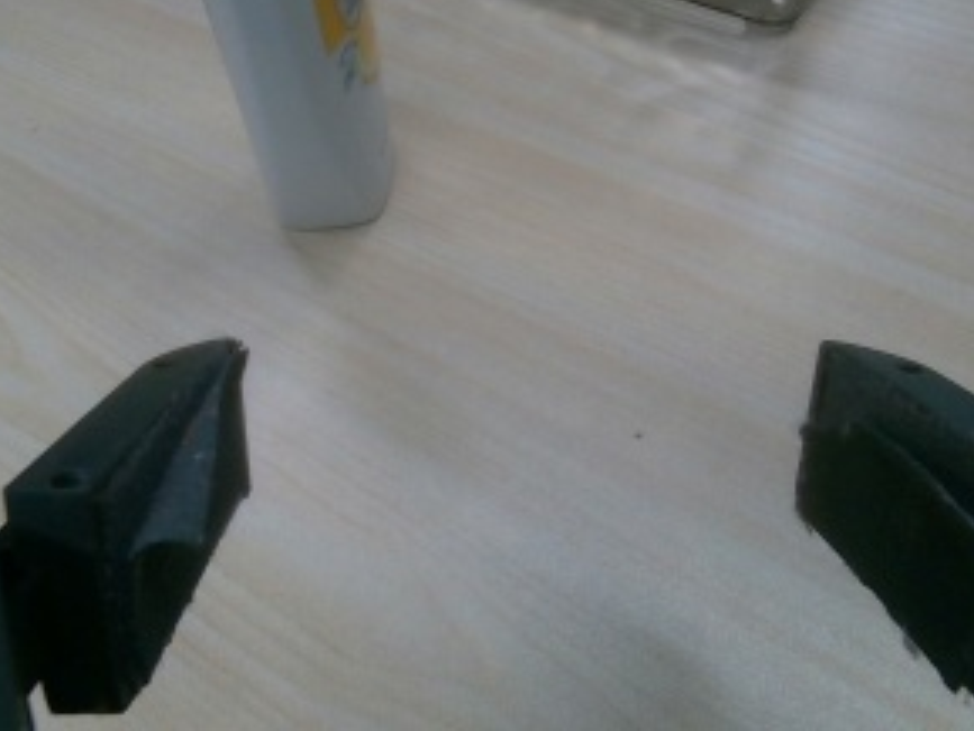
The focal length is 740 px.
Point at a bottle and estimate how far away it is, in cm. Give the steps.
Pixel: (294, 65)
Opposite edges: (232, 79), (375, 59)
Span in pixels = √((375 − 232)² + (79 − 59)²) = 144 px
Physical span ≈ 3.2 cm
Depth = focal length × physical span / span in pixels = 740 × 3.2 / 144 = 16.4 cm
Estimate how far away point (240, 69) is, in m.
0.155
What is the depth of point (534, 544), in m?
0.146
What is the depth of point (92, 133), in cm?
22.6
